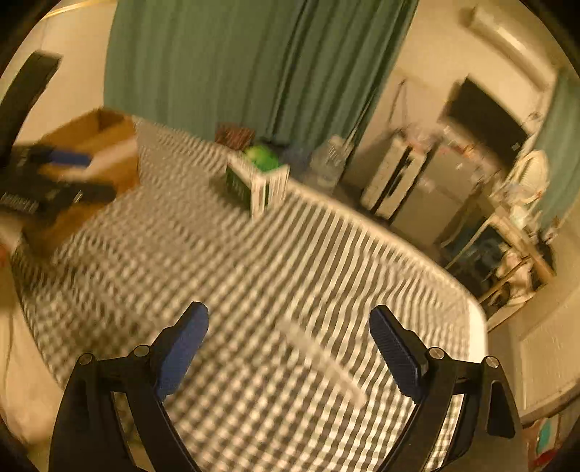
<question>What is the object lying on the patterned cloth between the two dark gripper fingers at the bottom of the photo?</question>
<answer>A slender whitish tube or stick</answer>
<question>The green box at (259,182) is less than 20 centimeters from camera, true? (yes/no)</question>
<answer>no</answer>
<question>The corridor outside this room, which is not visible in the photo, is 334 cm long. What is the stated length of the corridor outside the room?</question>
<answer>334 cm</answer>
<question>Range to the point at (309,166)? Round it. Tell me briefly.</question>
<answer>Around 151 centimeters.</answer>
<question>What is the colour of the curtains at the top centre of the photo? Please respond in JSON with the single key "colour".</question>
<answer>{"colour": "green"}</answer>
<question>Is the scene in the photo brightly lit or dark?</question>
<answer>Brightly lit</answer>
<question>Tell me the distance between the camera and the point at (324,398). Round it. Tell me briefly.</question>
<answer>The depth is 22 centimeters.</answer>
